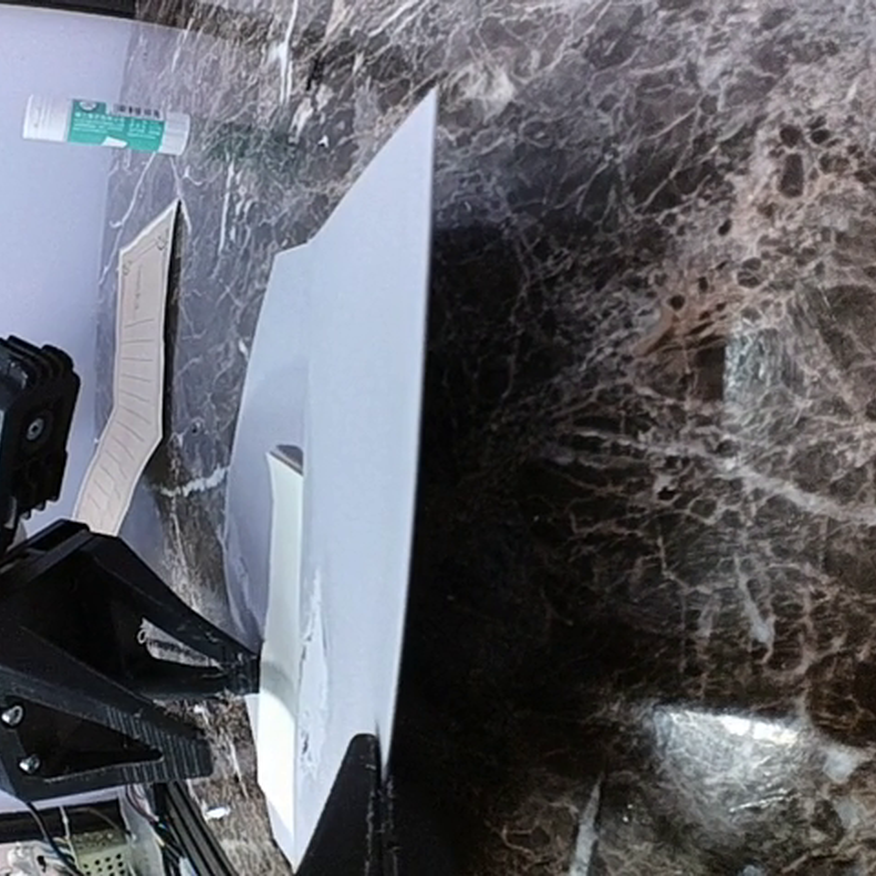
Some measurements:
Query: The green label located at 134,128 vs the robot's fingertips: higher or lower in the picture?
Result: higher
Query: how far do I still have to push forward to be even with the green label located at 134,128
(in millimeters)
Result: 260 millimeters
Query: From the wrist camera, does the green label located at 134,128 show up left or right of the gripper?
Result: left
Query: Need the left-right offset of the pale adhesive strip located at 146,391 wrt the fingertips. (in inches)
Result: 5 inches to the left
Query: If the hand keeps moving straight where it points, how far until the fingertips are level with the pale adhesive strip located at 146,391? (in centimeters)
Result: 27 centimeters
